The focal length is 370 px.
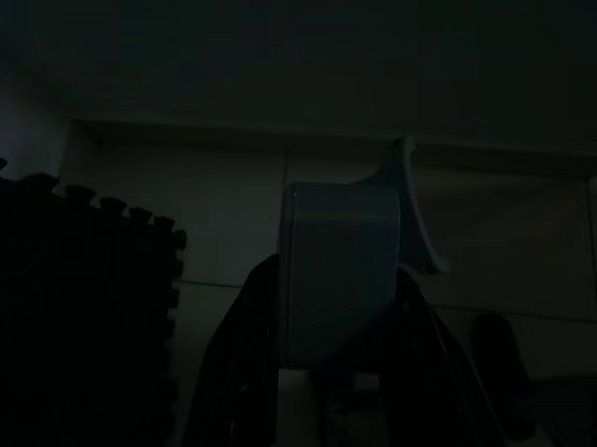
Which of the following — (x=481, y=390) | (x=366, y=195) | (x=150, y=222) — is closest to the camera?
(x=481, y=390)

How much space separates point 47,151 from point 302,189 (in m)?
0.670

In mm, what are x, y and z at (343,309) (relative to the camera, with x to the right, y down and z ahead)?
(10, 19, 84)

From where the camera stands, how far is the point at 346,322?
0.276 feet

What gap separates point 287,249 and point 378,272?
21 mm

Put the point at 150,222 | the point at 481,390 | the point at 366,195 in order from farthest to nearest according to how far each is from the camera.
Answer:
1. the point at 150,222
2. the point at 366,195
3. the point at 481,390

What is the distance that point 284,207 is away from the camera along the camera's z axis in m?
0.085

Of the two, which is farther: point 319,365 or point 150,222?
point 150,222

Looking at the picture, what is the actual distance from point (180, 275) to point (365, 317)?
0.628 meters

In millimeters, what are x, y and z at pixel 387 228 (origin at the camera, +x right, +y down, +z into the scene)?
(19, 1, 82)

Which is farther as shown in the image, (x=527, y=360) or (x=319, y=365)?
(x=527, y=360)

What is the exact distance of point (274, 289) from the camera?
3.47 inches

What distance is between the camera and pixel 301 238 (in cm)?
8.3

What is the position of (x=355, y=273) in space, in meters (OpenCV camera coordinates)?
(0.013, 0.011, 0.083)

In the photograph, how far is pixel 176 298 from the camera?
0.657 m

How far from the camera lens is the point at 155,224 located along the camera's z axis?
2.006 ft

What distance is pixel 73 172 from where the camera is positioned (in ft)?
2.222

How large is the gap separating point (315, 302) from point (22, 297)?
1.501 feet

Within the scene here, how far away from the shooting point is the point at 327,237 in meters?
0.082

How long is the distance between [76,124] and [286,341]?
747 mm

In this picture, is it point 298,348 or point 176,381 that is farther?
point 176,381

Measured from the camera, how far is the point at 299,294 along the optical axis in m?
0.084

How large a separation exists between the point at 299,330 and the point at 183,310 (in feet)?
2.052
